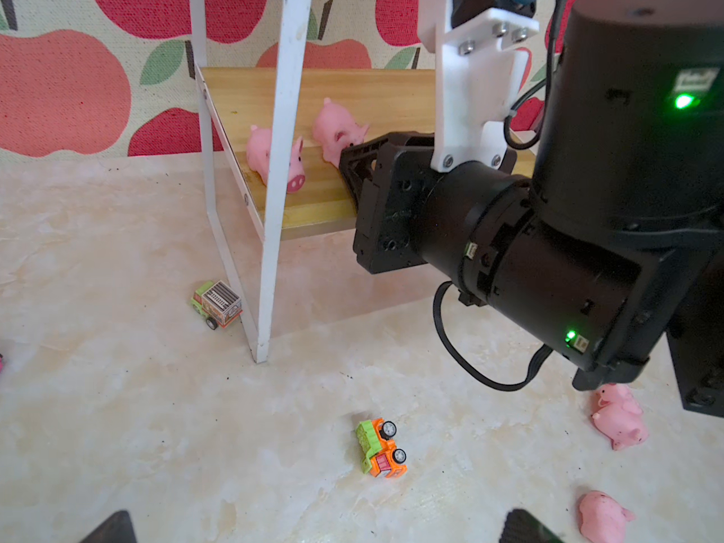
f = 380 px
Question: If the gripper must move away from the green-brown truck at pixel column 217, row 303, should it shift left or right in this view?
Answer: Right.

Question: When passing the green-brown truck at pixel column 217, row 303 over to the orange-green truck at pixel column 382, row 448, does the object travel rightward in the photo?
Answer: Yes.

